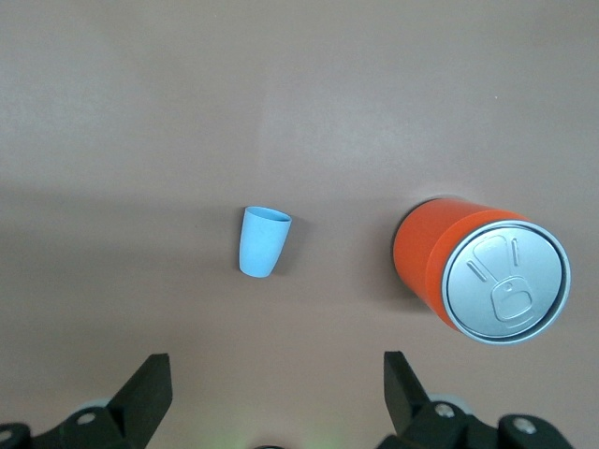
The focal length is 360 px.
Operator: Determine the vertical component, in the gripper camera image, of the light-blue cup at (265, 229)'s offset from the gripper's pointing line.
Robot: 0.6 cm up
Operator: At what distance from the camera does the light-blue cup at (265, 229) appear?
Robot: 57.9 cm
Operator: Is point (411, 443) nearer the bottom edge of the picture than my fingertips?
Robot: yes
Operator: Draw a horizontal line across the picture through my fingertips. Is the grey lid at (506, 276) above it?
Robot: yes
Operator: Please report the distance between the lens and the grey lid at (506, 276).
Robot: 46.1 cm
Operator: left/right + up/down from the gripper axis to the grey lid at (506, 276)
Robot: 27.6 cm right, 3.9 cm down
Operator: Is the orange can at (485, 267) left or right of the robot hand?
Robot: right
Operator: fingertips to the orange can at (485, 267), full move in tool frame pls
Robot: 24.7 cm right, 2.7 cm down, 29.2 cm forward
